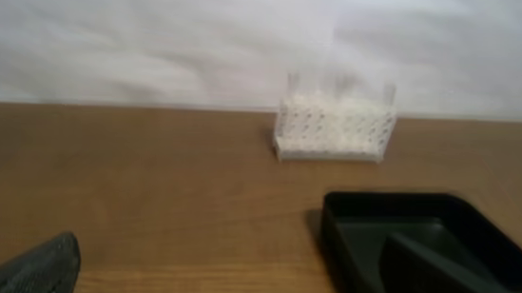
What lateral offset separates the black tray @ (435, 219) from the gripper's fingertips?
1: 25.3 centimetres to the left
2: 25.3 centimetres to the right
2
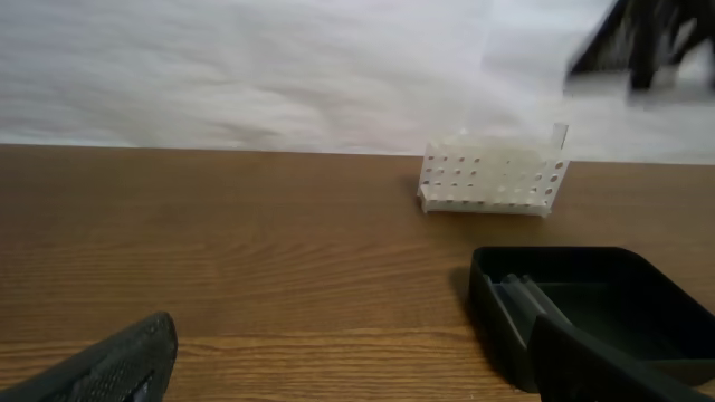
What lateral offset separates the pale plastic rack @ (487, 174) from the gripper's fingertips?
1: 17.0 centimetres to the right
2: 17.0 centimetres to the left
1
